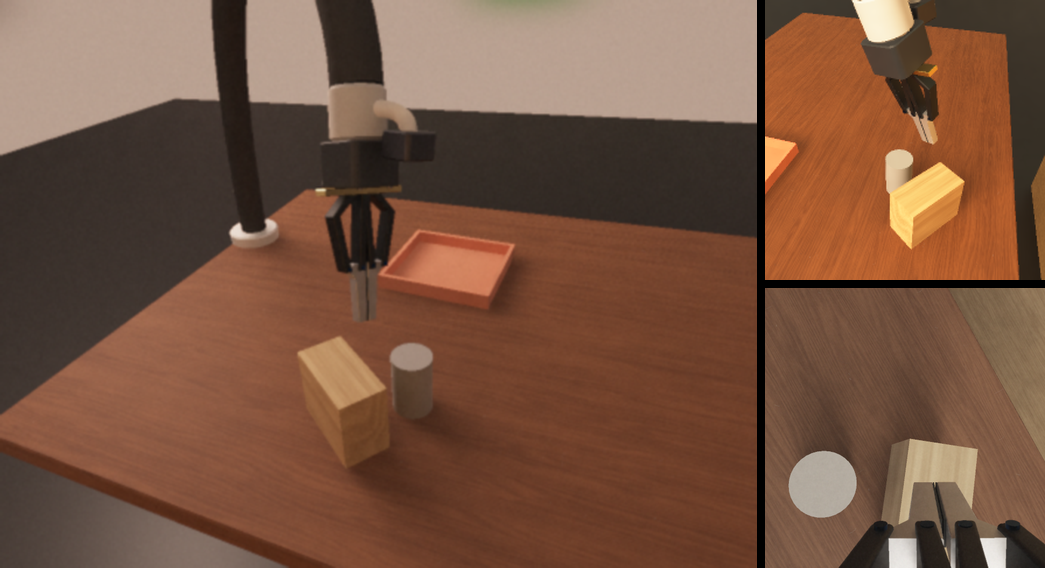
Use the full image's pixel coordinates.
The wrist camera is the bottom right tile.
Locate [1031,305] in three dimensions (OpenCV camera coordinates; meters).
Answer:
(0.266, -0.257, 0.636)

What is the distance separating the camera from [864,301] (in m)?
0.31

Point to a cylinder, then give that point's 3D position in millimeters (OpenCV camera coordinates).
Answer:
(822, 484), at (-58, 40, 215)

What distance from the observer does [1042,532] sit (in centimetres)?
32.3

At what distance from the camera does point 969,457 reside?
0.23 metres

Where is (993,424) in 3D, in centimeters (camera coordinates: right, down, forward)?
(9.5, -0.4, 32.4)

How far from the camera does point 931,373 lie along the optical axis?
12.46 inches

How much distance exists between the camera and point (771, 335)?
0.29m

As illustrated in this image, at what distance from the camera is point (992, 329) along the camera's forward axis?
0.79 m

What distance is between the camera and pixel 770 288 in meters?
0.29

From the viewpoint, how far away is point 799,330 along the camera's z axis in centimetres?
29.4
